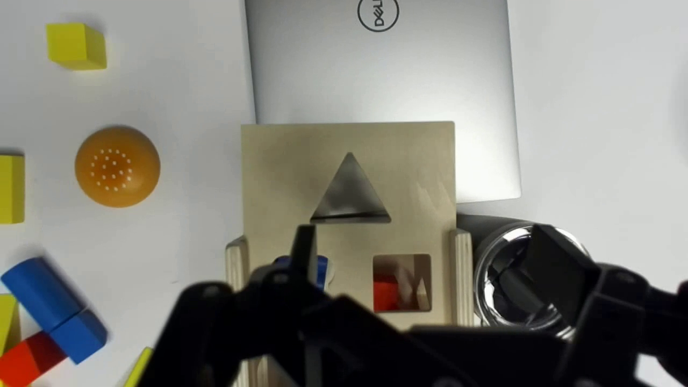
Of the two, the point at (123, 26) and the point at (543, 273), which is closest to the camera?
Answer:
The point at (543, 273), I think.
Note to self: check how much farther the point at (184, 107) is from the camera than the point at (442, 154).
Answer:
The point at (184, 107) is 12.3 cm farther back.
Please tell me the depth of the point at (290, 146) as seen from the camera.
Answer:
21.9 cm from the camera.
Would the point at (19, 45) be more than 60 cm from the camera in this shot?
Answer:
no
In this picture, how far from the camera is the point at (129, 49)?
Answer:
Maybe 34.0 cm.
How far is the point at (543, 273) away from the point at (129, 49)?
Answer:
Somewhere around 36.0 cm.
